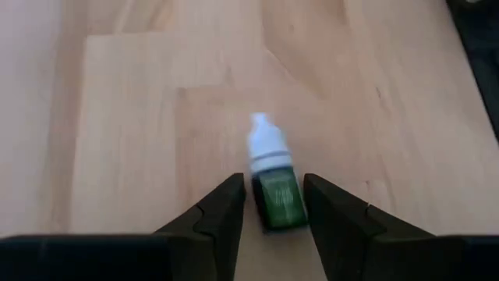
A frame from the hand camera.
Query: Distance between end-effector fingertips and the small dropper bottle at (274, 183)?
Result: Approximately 0.012m.
